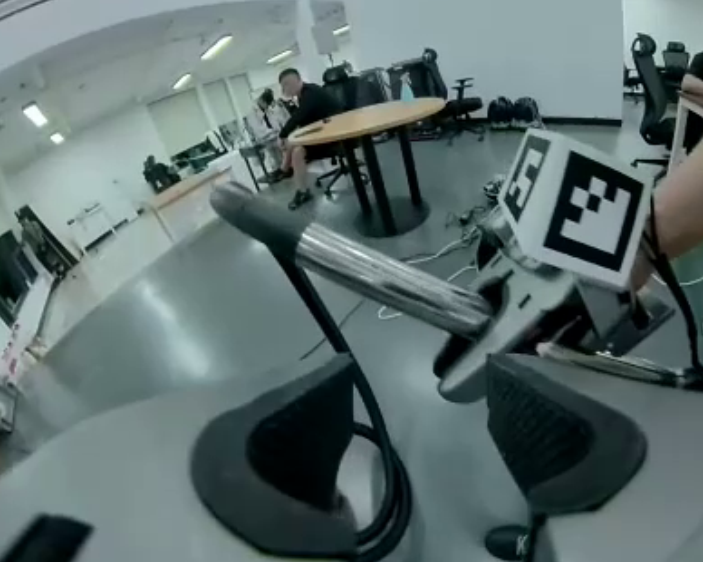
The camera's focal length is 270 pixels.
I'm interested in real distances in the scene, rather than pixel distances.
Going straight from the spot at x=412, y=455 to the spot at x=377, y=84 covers 164.5in.
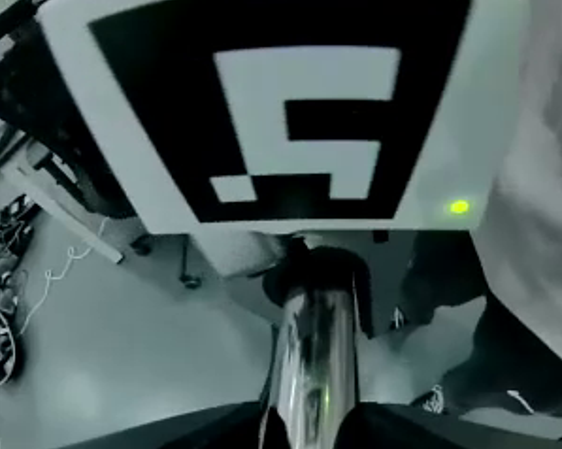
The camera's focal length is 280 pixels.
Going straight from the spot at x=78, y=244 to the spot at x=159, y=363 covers 41.0in.
